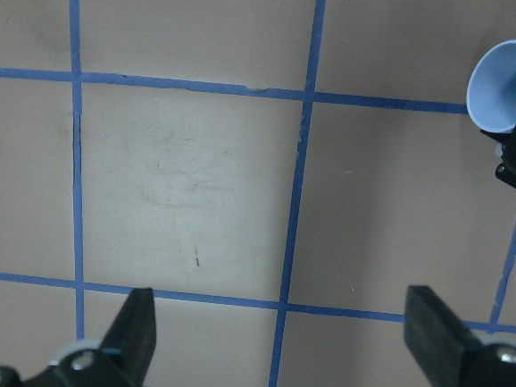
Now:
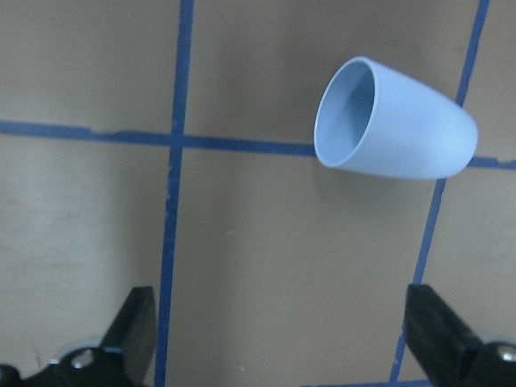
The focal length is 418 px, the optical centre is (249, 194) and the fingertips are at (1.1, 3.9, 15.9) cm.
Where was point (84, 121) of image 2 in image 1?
[241, 81]
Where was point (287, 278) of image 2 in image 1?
[395, 214]
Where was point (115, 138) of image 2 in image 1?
[263, 93]
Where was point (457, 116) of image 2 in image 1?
out of view
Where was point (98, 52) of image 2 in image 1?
[254, 30]
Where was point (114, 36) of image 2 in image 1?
[266, 18]
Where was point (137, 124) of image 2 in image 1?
[279, 83]
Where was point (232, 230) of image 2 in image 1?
[350, 169]
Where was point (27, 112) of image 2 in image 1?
[203, 74]
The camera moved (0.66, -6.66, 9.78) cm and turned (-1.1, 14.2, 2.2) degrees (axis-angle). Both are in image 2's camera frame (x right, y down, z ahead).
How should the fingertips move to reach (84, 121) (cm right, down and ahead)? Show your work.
In image 1: (241, 81)
Lens distortion: small
Corrected for the turn = (241, 81) rotated by (1.1, -14.2, -2.2) degrees = (130, 70)
Disparity in y = 70 - 121 = -51 px
Pixels from centre = 70 - 194 = -124 px
Depth = (focal length × move down - pixels from centre × move ahead) / disparity = (418 × (-6.66) - (-124) × 9.78) / (-51) = (-2783.88 - (-1212.72)) / (-51) = -1571.16 / (-51) = 30.8 cm
Right of the camera = (x - centre x) × depth / focal length = (84 - 249) × 30.8 / 418 = -12.2 cm
Down from the camera = (y - centre y) × depth / focal length = (121 - 194) × 30.8 / 418 = -5.4 cm
From the fingertips = (right, down, depth) - fingertips = (-12.2, -5.4, 30.8) - (1.1, 3.9, 15.9) = (-13.3, -9.3, 14.9) cm
Is that point where the fingertips would close? no
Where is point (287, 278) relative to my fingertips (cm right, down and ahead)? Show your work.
In image 1: (395, 214)
Lens distortion: small
Corrected for the turn = (395, 214) rotated by (1.1, -14.2, -2.2) degrees = (286, 202)
Disparity in y = 202 - 278 = -76 px
Pixels from centre = 202 - 194 = 8 px
Depth = (focal length × move down - pixels from centre × move ahead) / disparity = (418 × (-6.66) - 8 × 9.78) / (-76) = (-2783.88 - 78.24) / (-76) = -2862.12 / (-76) = 37.7 cm
Right of the camera = (x - centre x) × depth / focal length = (287 - 249) × 37.7 / 418 = 3.4 cm
Down from the camera = (y - centre y) × depth / focal length = (278 - 194) × 37.7 / 418 = 7.6 cm
From the fingertips = (right, down, depth) - fingertips = (3.4, 7.6, 37.7) - (1.1, 3.9, 15.9) = (2.3, 3.7, 21.8) cm
Is that point where the fingertips would close? no
